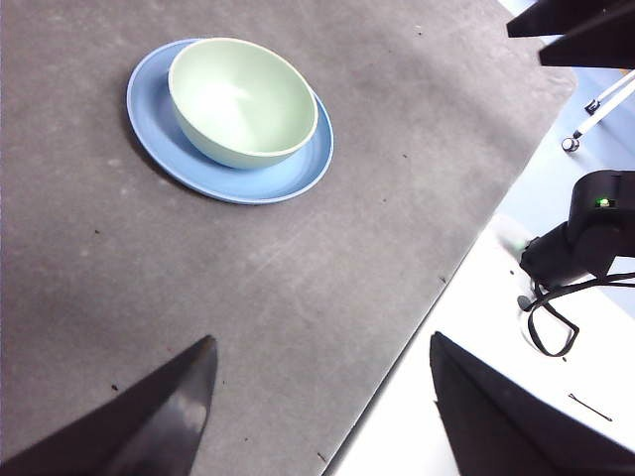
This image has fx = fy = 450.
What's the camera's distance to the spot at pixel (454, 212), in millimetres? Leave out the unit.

537

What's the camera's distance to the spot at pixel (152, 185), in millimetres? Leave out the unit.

396

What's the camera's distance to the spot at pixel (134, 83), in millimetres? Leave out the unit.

410

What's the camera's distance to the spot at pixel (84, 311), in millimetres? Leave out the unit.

326

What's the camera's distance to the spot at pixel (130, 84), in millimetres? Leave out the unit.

403

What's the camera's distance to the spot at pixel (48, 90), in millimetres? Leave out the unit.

399

